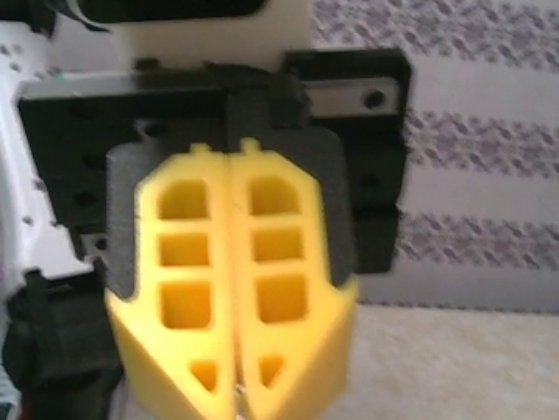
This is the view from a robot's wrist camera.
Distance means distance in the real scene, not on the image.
How distant is the point at x=46, y=155 from the point at x=274, y=292? Answer: 7 centimetres
Going by depth from the camera, is the point at x=355, y=370 the nearer one relative to the point at x=210, y=295? Answer yes or no. Answer: no
From the camera, how far is the point at x=63, y=361? Answer: 40 centimetres
distance from camera to the point at x=274, y=292? Answer: 12 centimetres
Need to know the nearer one: the point at x=46, y=155 or the point at x=519, y=224. Answer: the point at x=46, y=155
Let me check the distance from the point at x=355, y=370 to the point at x=255, y=275. Answer: 54 centimetres
Compute the norm of the vector from the point at x=519, y=224 to the point at x=63, y=361. Answer: 65 centimetres
